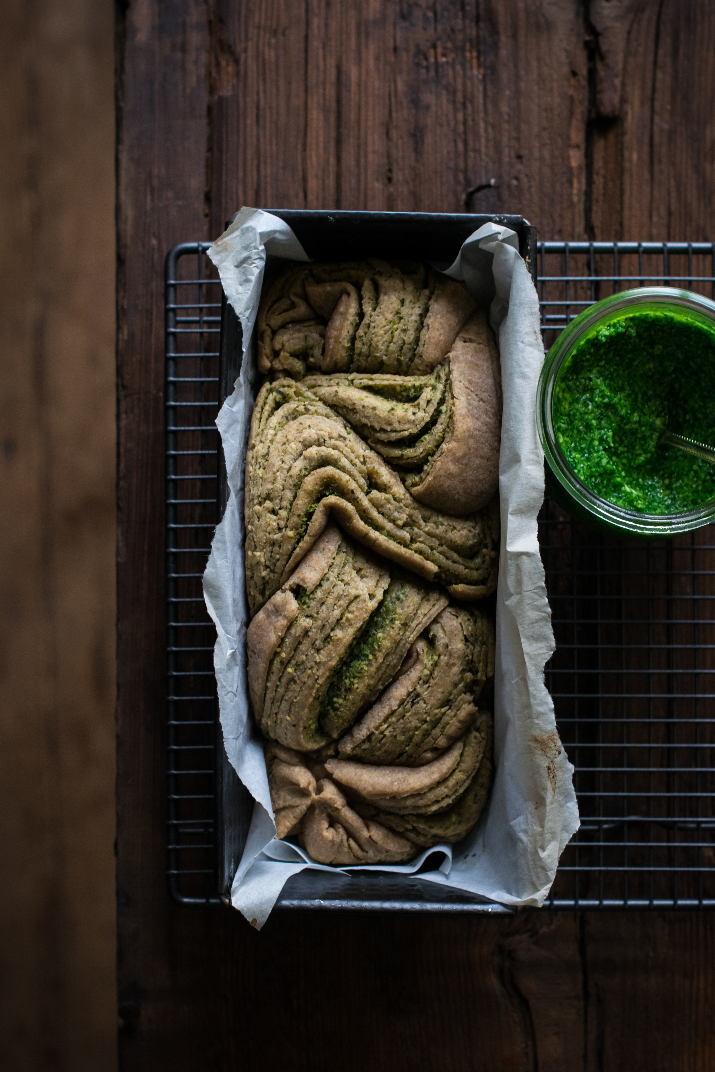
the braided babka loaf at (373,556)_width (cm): 10.5
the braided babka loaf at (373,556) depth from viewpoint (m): 0.439
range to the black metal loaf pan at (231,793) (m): 0.433
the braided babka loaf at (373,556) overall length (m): 0.258
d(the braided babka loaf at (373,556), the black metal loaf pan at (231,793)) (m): 0.118
